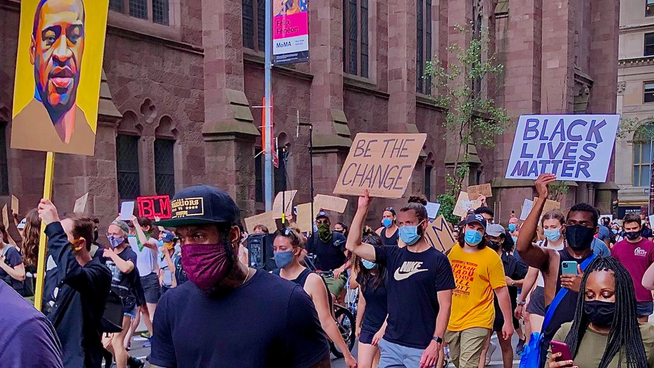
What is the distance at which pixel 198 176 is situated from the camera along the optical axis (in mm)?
17480

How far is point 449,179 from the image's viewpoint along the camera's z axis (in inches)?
995

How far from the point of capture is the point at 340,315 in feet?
32.4

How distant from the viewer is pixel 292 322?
242 centimetres

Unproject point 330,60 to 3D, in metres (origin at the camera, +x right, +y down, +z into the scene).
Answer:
(0.10, -4.07, 20.67)

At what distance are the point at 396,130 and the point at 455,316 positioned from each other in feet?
61.9

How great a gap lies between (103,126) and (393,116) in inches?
530

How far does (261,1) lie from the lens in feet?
65.4

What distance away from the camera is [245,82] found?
18.5 metres

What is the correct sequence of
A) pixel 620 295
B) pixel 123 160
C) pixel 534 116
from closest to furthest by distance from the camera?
pixel 620 295, pixel 534 116, pixel 123 160

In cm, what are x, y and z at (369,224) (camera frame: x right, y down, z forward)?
(159, 151, 2332)

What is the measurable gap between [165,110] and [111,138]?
2596mm

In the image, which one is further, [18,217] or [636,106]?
[636,106]

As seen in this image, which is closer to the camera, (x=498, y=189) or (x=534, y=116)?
(x=534, y=116)

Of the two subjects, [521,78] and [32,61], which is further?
[521,78]

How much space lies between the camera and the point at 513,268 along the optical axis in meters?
8.67

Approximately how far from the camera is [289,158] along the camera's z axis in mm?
20519

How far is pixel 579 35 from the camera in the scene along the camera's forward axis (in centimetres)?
3751

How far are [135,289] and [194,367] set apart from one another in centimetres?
577

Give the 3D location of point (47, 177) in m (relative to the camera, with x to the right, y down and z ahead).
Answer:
(-1.95, -0.04, 4.39)

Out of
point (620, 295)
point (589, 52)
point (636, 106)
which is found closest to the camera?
point (620, 295)

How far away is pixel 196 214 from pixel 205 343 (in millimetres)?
498

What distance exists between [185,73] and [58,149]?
12776 mm
